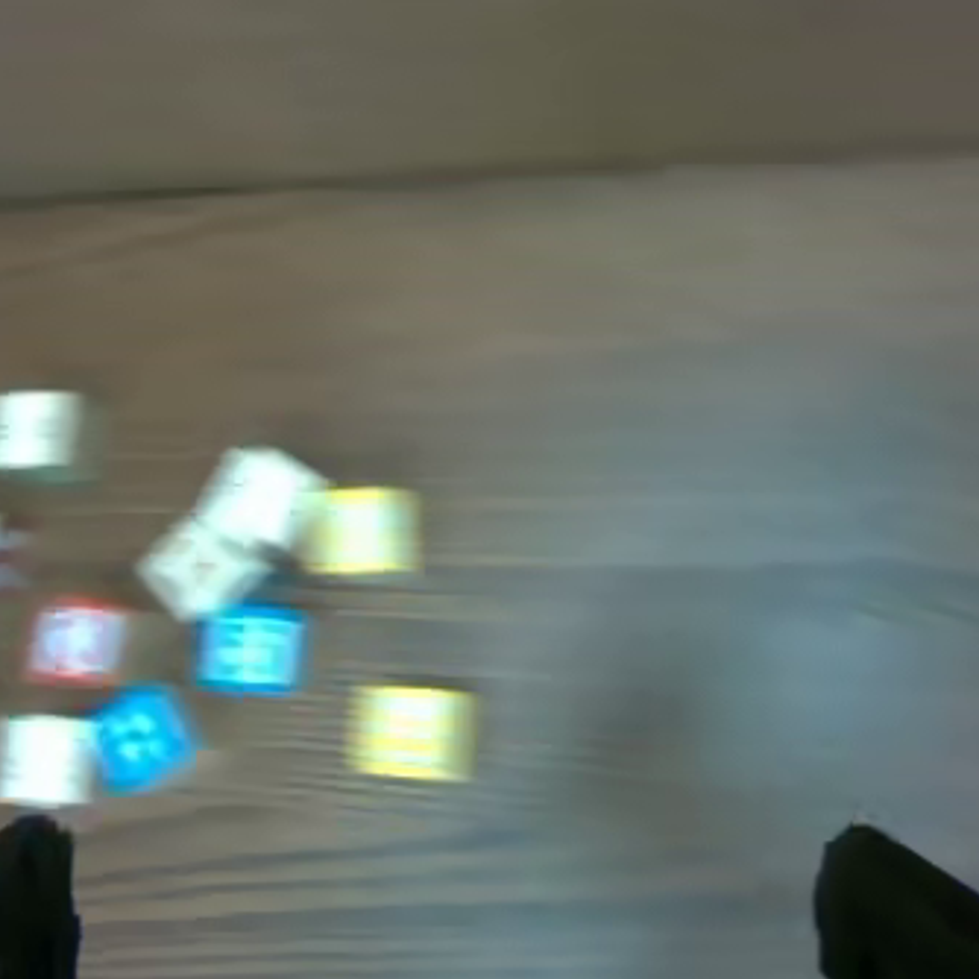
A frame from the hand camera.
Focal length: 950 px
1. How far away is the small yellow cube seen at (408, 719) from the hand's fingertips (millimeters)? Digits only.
232
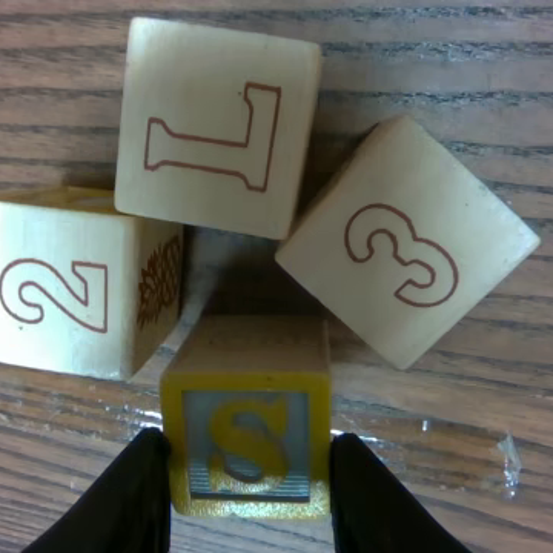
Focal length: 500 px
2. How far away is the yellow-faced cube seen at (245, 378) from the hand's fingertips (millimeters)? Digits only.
20
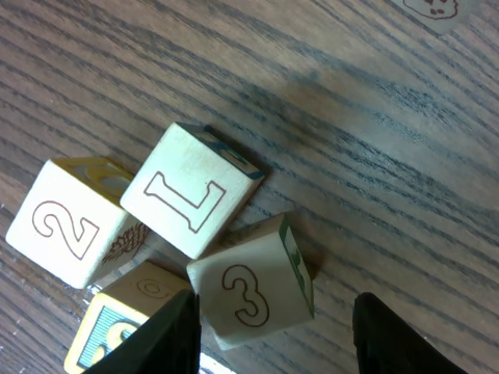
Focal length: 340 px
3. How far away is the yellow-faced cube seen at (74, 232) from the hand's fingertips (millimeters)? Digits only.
67
